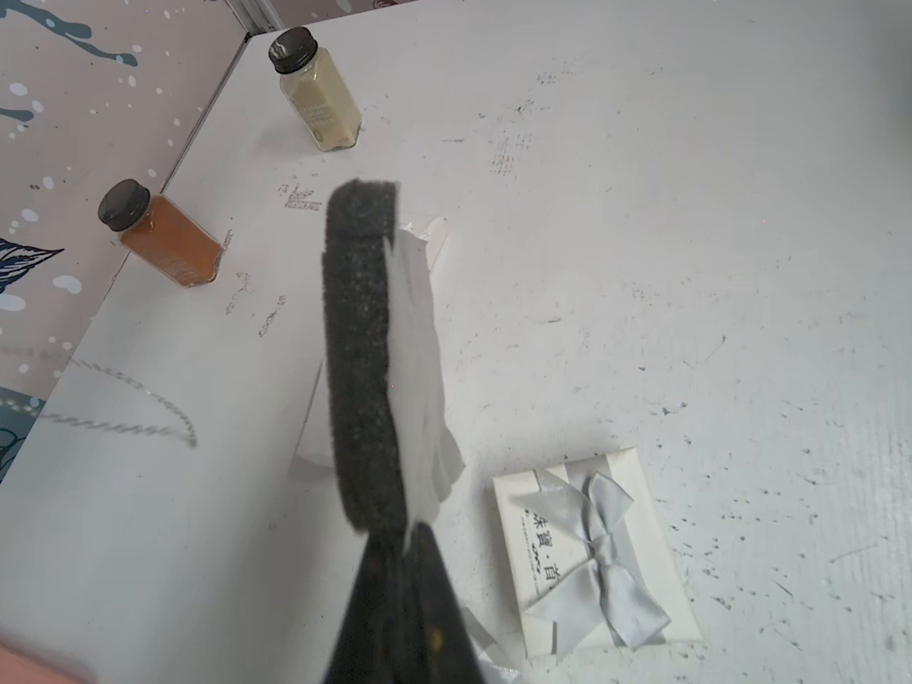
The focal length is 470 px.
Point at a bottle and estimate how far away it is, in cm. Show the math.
Position in the image: (315, 89)
Edge pixels: (291, 103), (341, 76)
Apparent size = sqrt((341 - 291)**2 + (103 - 76)**2) = 57 px
True size ~ 5.2 cm
Depth = focal length * true size / apparent size = 470 * 5.2 / 57 = 42.9 cm
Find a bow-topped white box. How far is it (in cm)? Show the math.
Position in the image: (601, 593)
Edge pixels: (512, 574), (666, 544)
Apparent size = sqrt((666 - 512)**2 + (574 - 544)**2) = 157 px
True size ~ 7.0 cm
Depth = focal length * true size / apparent size = 470 * 7.0 / 157 = 21.0 cm
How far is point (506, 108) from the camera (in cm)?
42.3
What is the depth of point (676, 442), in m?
0.255
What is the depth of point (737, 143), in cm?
32.4
